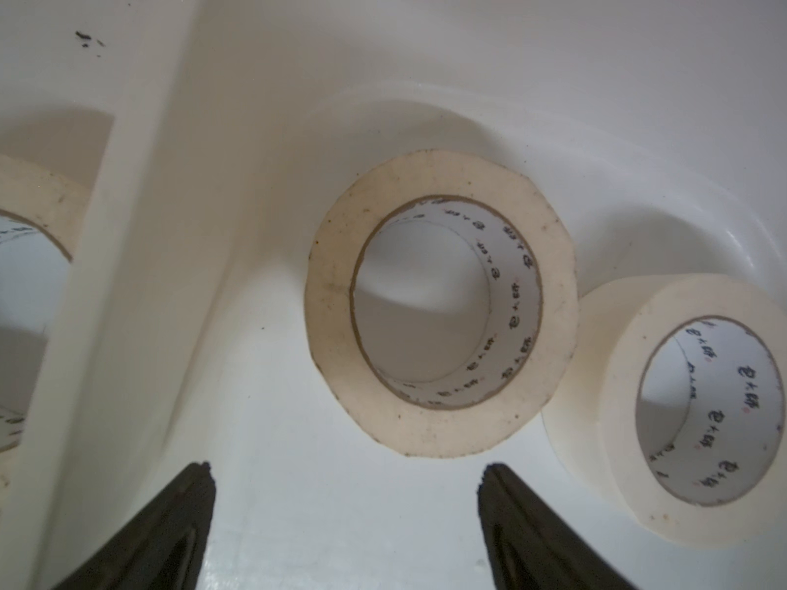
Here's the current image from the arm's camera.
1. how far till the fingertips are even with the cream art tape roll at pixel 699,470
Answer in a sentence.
The approach depth from the fingertips to the cream art tape roll at pixel 699,470 is about 48 millimetres.
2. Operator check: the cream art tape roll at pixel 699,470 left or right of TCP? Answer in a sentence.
The cream art tape roll at pixel 699,470 lies to the gripper's right.
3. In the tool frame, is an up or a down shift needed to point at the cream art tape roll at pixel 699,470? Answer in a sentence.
For pointing at the cream art tape roll at pixel 699,470, the required vertical shift in the end effector's frame is down.
